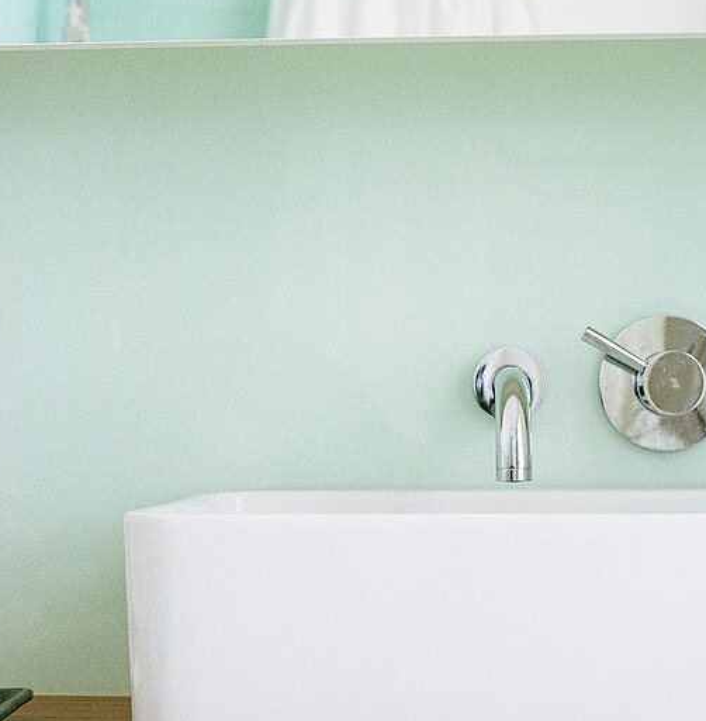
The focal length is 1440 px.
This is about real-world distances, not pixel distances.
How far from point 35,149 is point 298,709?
67 centimetres

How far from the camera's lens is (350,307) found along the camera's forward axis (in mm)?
1369

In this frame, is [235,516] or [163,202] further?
[163,202]

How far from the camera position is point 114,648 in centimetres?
136

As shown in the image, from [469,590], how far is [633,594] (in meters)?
0.11

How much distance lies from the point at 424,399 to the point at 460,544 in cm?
42

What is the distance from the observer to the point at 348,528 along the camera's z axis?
956 millimetres

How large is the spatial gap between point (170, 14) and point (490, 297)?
395mm

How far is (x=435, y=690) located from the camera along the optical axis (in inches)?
37.5

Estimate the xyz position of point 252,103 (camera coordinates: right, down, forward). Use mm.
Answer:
(-96, -246, 1382)

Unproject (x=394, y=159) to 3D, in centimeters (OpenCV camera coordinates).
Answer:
(4, -19, 137)

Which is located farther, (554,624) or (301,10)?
(301,10)

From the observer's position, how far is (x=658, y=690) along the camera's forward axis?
0.95 m

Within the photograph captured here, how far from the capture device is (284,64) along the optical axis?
138 centimetres

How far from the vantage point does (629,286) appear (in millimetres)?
1355

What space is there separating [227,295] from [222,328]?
0.11ft

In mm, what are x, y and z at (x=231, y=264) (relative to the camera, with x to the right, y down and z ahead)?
(-116, -92, 1375)

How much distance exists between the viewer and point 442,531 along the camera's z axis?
951mm

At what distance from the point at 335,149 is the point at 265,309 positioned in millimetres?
165

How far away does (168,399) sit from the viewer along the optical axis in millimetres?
1373

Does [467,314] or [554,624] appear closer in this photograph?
[554,624]
